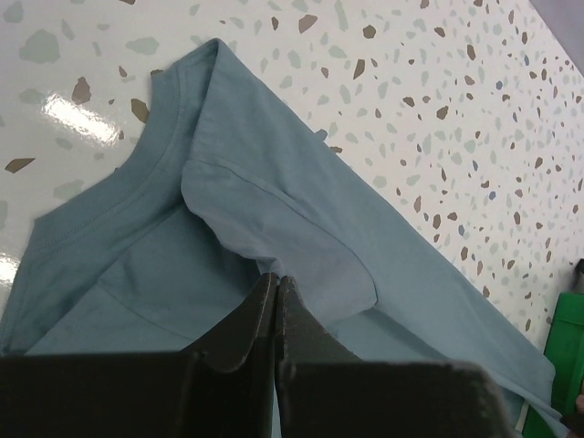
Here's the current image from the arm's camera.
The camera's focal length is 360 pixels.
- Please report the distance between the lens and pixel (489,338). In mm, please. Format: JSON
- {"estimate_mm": 483}
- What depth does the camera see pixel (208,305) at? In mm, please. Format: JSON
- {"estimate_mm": 303}
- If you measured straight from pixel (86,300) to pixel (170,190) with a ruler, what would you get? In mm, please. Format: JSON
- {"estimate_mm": 103}
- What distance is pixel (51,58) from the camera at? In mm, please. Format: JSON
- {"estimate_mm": 256}
